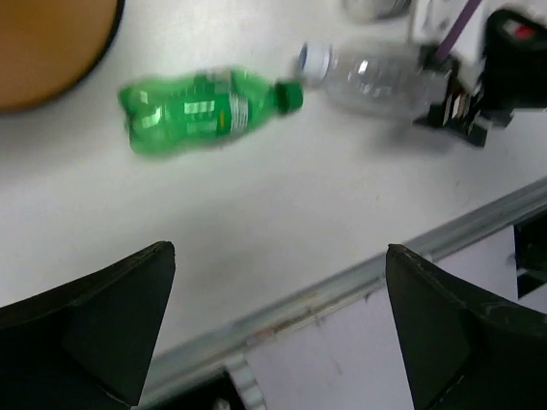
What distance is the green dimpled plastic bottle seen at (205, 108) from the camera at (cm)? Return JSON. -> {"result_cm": 30.2}
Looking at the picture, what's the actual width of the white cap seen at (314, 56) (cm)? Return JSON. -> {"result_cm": 3.0}
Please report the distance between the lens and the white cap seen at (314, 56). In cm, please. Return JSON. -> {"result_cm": 36.6}
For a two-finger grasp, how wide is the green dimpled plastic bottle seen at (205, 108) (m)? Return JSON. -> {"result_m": 0.057}
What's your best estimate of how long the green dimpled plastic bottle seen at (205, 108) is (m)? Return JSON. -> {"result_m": 0.157}
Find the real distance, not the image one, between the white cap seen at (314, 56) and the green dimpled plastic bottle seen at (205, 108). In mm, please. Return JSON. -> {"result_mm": 130}
